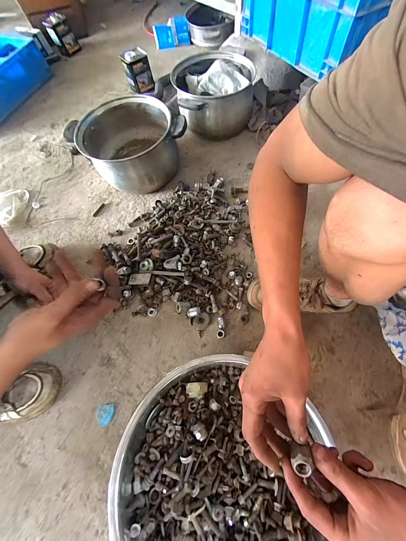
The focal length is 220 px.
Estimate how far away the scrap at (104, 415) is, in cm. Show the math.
Edges: (105, 404), (105, 427)
Real size: about 5.0 cm
Apparent size = 427 - 404 = 23 px
Distance from the camera = focal length * real size / apparent size = 220 * 5.0 / 23 = 47.8 cm
